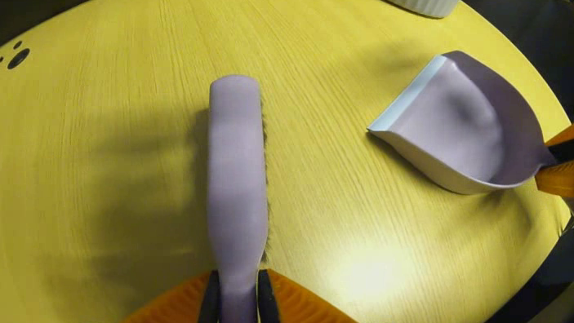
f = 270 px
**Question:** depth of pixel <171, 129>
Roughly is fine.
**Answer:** 20 cm

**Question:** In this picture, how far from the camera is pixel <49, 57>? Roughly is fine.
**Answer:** 21 cm

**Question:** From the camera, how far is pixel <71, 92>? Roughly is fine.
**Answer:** 20 cm

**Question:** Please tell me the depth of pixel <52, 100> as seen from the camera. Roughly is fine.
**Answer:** 19 cm

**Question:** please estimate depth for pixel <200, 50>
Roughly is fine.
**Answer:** 23 cm

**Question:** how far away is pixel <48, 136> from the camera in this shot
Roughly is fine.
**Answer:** 18 cm

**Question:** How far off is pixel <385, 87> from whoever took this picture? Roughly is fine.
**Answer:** 24 cm

